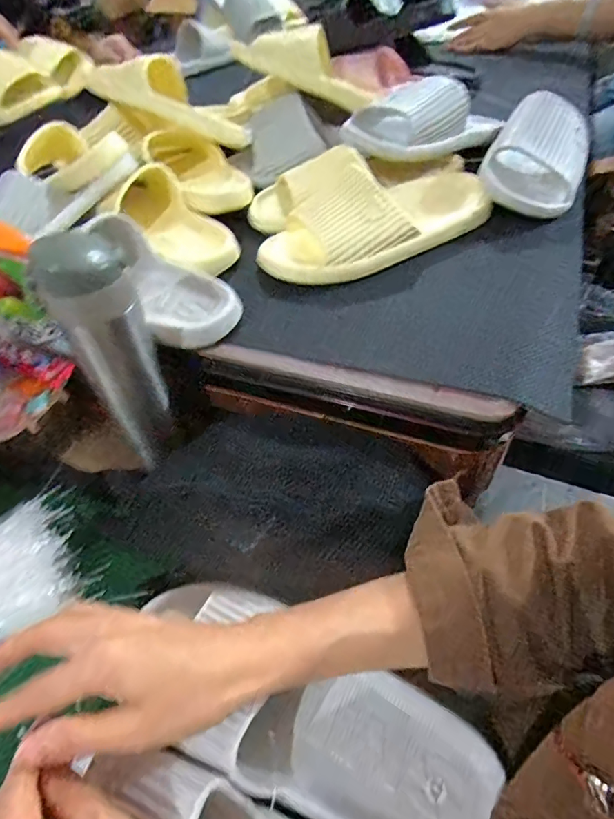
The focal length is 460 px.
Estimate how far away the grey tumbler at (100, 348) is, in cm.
40.5
